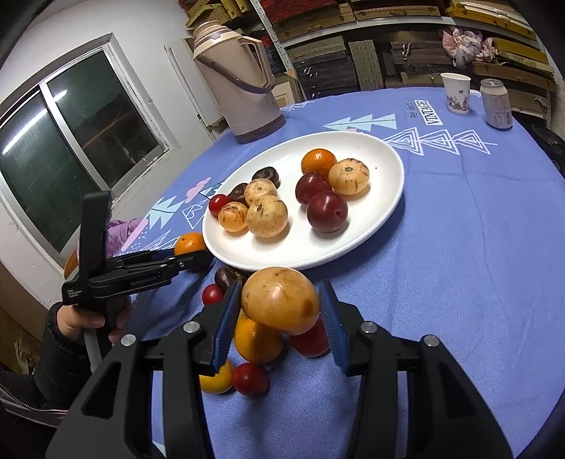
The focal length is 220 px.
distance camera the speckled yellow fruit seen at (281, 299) 10.4 centimeters from the camera.
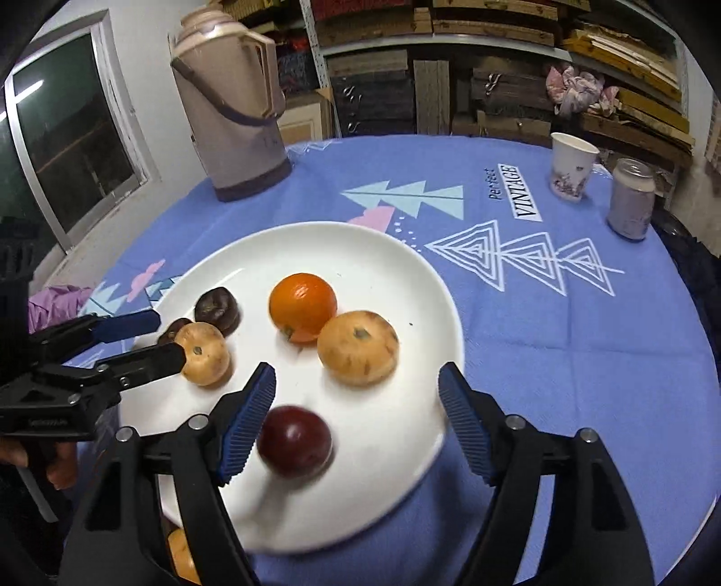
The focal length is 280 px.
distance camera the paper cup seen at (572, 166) 24.8 centimeters from the camera.
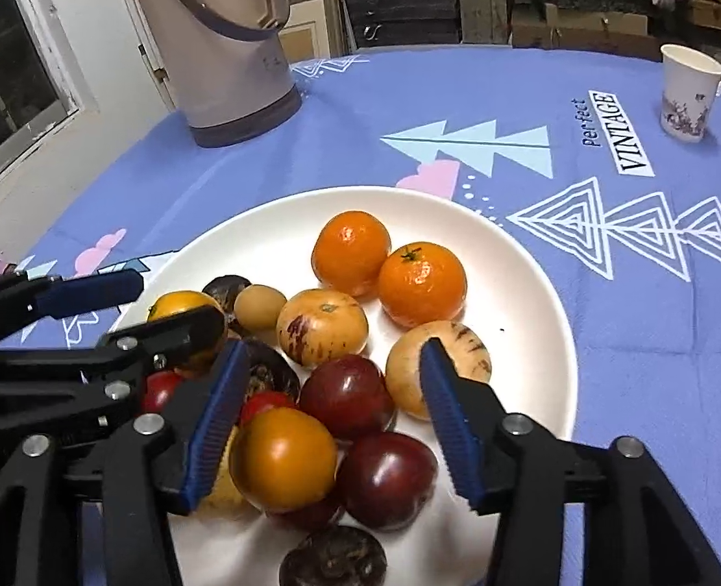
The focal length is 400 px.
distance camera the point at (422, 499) 13.7 centimeters from the camera.
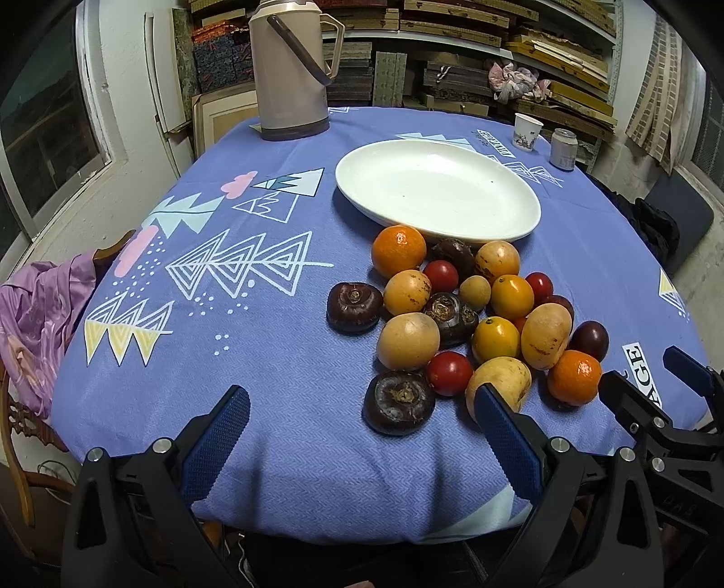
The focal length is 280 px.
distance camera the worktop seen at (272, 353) 20.0 centimeters from the camera.
